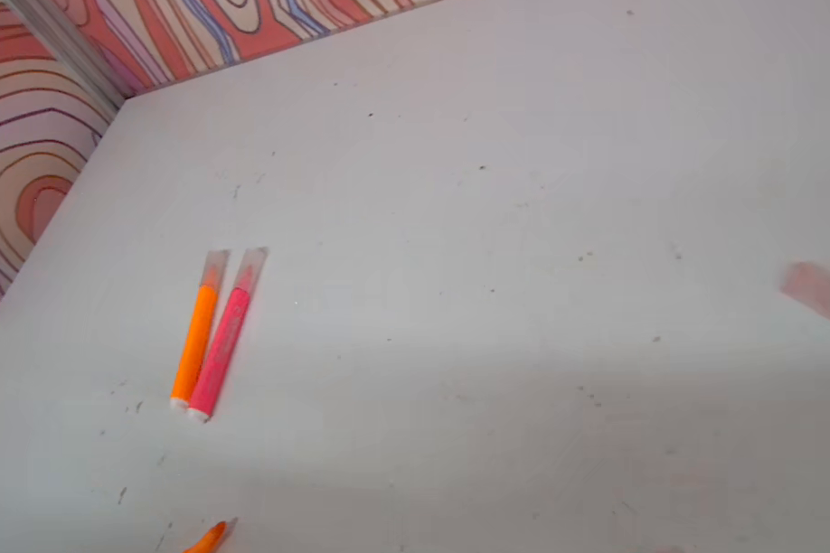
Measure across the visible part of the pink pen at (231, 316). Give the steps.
Physical size ≈ 13.9 cm
Endpoints: (197, 419), (254, 249)
Apparent size = √((254 - 197)² + (419 - 249)²) = 179 px
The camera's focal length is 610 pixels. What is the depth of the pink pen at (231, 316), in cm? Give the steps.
Distance = focal length × physical size / apparent size = 610 × 13.9 / 179 = 47.4 cm
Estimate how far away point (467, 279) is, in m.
0.395
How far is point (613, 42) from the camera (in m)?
0.457
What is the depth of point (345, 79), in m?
0.609
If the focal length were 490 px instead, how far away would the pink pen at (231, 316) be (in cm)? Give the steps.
Distance = focal length × physical size / apparent size = 490 × 13.9 / 179 = 38.1 cm
